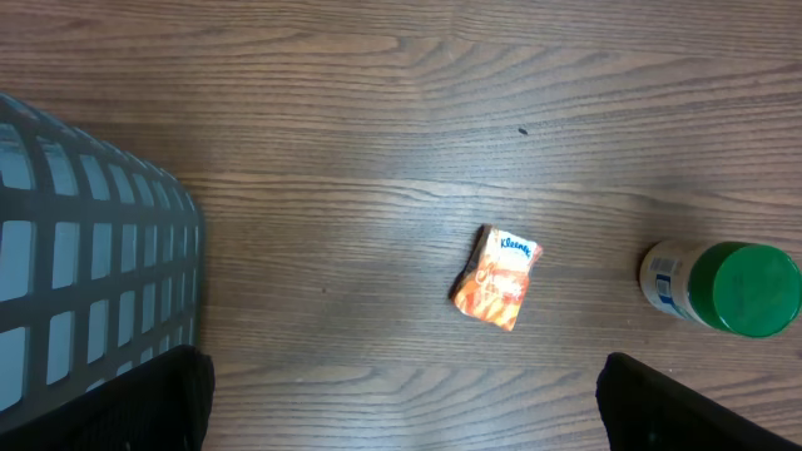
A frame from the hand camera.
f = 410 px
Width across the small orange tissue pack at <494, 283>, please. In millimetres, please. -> 49 mm
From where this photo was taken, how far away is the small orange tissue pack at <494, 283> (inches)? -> 12.8 in
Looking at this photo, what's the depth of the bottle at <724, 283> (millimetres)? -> 276 mm
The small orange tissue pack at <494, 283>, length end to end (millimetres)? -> 73 mm
